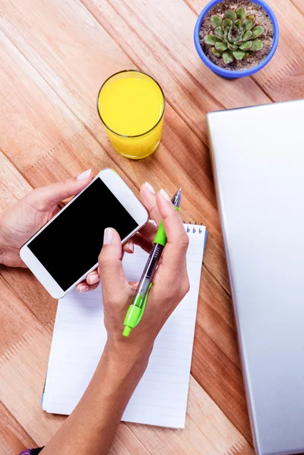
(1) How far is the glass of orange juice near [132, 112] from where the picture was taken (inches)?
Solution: 22.8
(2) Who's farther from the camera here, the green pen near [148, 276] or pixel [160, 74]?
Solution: pixel [160, 74]
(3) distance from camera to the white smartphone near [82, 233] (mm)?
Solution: 559
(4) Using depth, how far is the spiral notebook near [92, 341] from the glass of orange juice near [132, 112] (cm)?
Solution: 24.5
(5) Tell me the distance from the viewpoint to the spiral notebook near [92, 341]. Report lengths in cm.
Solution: 60.3
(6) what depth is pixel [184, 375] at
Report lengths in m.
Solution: 0.593
